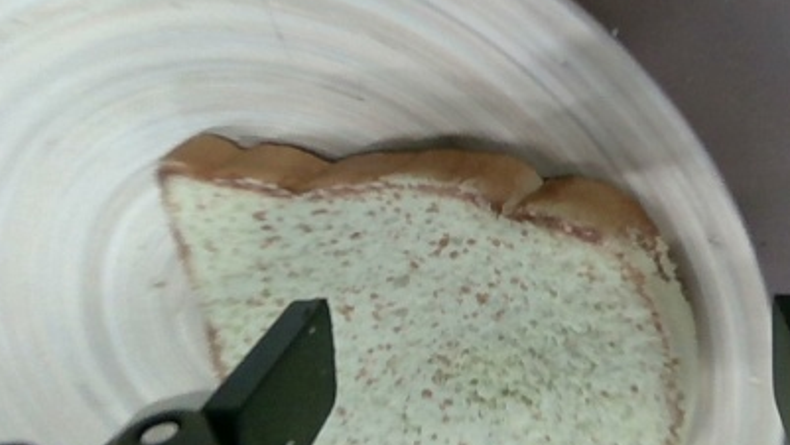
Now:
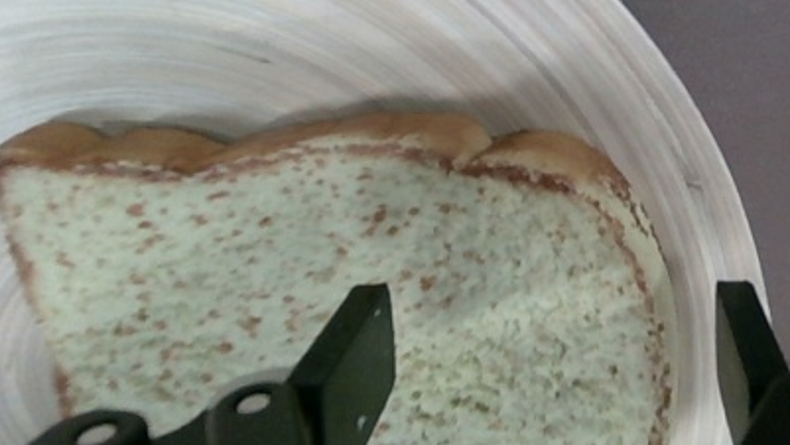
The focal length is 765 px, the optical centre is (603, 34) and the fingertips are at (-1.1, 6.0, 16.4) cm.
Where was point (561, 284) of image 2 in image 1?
[589, 315]
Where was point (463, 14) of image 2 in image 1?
[518, 78]
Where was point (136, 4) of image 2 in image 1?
[260, 50]
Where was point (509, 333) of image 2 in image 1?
[547, 347]
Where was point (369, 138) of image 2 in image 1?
[435, 180]
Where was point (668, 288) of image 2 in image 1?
[689, 324]
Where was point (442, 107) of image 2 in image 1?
[502, 148]
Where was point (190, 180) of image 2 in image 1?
[298, 198]
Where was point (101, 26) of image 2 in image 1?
[235, 65]
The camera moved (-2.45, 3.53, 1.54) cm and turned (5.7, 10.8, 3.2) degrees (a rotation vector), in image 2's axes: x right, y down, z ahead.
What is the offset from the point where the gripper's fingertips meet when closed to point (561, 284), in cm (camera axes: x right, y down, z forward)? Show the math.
Same point in image 1: (589, 315)
Lens distortion: small
Without the rotation = (589, 315) rotated by (-5.7, -10.8, -3.2) degrees = (458, 416)
Shift in y = 416 - 284 = 132 px
Pixels from centre = 416 - 34 = 382 px
Depth = (focal length × move down - pixels from centre × move ahead) / shift = (765 × 3.53 - 382 × 1.54) / 132 = (2700.45 - 588.28) / 132 = 2112.17 / 132 = 16.0 cm
Right of the camera = (x - centre x) × depth / focal length = (561 - 603) × 16.0 / 765 = -0.9 cm
Down from the camera = (y - centre y) × depth / focal length = (284 - 34) × 16.0 / 765 = 5.2 cm
Offset = (right, down, depth) - fingertips = (-0.9, 5.2, 16.0) - (-1.1, 6.0, 16.4) = (0.2, -0.8, -0.4) cm
If I closed now, would that point be between the fingertips? yes
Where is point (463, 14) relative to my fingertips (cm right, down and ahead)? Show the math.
Same point in image 1: (518, 78)
Lens distortion: small
Without the rotation = (518, 78) rotated by (-5.7, -10.8, -3.2) degrees = (370, 168)
Shift in y = 168 - 14 = 154 px
Pixels from centre = 168 - 34 = 134 px
Depth = (focal length × move down - pixels from centre × move ahead) / shift = (765 × 3.53 - 134 × 1.54) / 154 = (2700.45 - 206.36) / 154 = 2494.09 / 154 = 16.2 cm
Right of the camera = (x - centre x) × depth / focal length = (463 - 603) × 16.2 / 765 = -3.0 cm
Down from the camera = (y - centre y) × depth / focal length = (14 - 34) × 16.2 / 765 = -0.4 cm
Offset = (right, down, depth) - fingertips = (-3.0, -0.4, 16.2) - (-1.1, 6.0, 16.4) = (-1.9, -6.4, -0.2) cm
If I closed now, would that point be between the fingertips? no
